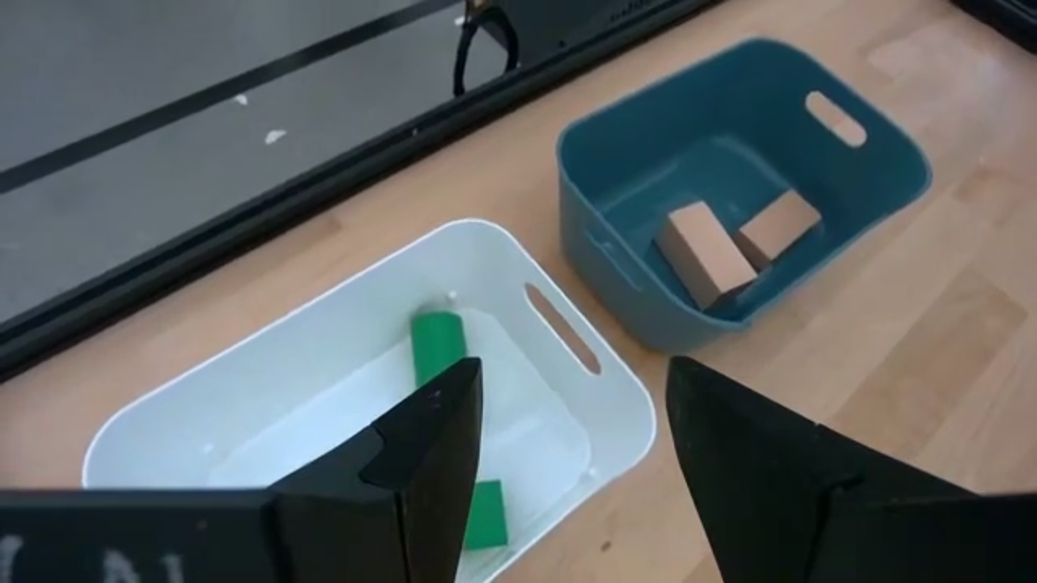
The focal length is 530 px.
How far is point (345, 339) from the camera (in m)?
0.271
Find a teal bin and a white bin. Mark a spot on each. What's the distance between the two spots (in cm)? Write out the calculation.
Teal bin: pixel (877, 146), depth ≈ 32.9 cm
White bin: pixel (535, 389), depth ≈ 30.5 cm
Difference in the image plane ≈ 26.4 cm
Depth difference = 32.9 - 30.5 = 2.4 cm
Total distance = √(difference in the image plane² + depth difference²) = √(26.4² + 2.4²) = 26.5 cm
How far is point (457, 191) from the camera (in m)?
0.365
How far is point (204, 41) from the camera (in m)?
1.653
